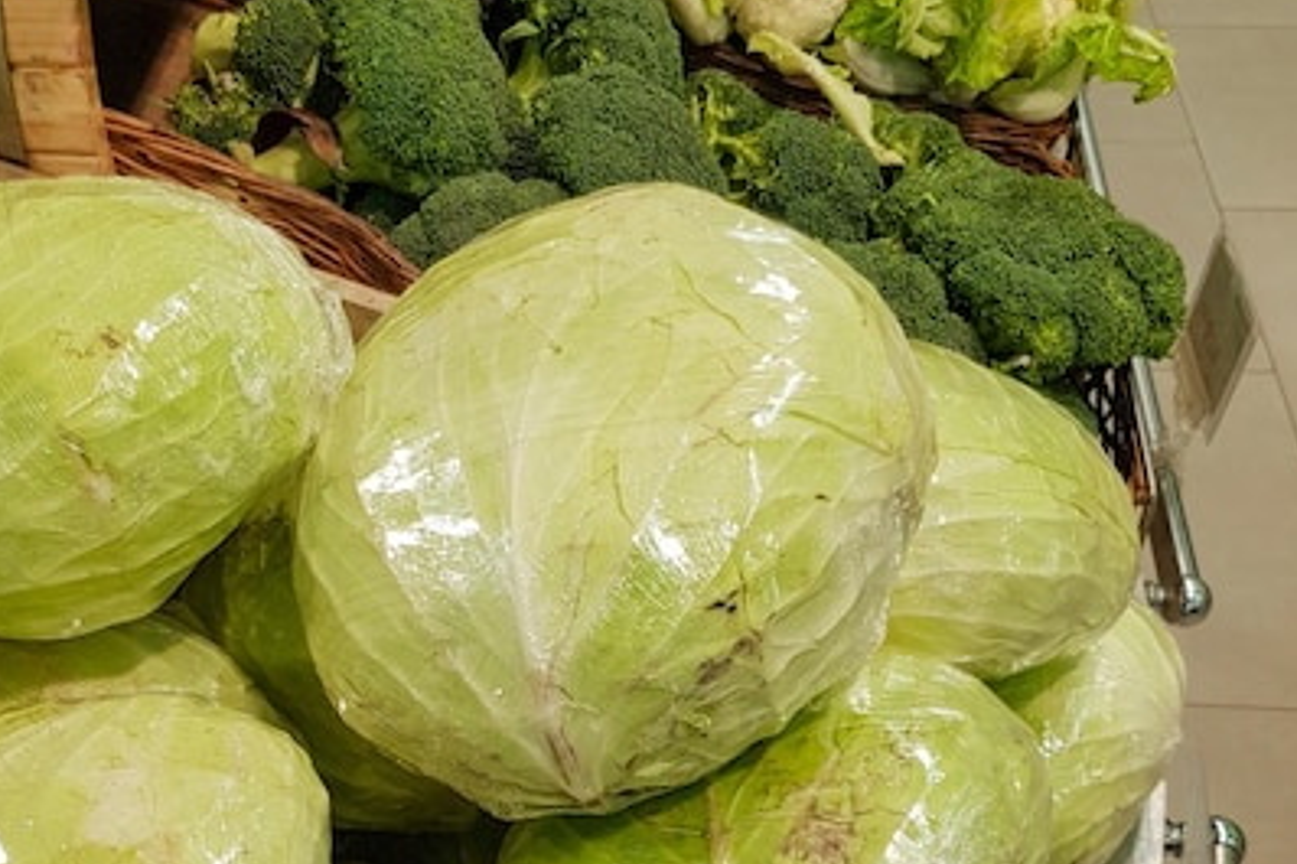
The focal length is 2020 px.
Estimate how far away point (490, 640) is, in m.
0.573
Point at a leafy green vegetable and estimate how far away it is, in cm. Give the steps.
Location: (611, 497)
Edge pixels: (350, 725), (858, 282)
Size in pixels = sqrt((858 - 350)^2 + (725 - 282)^2) = 674 px
Physical size ≈ 19.6 cm
Depth = focal length * physical size / size in pixels = 2020 * 19.6 / 674 = 58.7 cm
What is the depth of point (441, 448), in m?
0.588
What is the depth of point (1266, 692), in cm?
145.0
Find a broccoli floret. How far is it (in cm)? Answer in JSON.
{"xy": [402, 44], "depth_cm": 102.8}
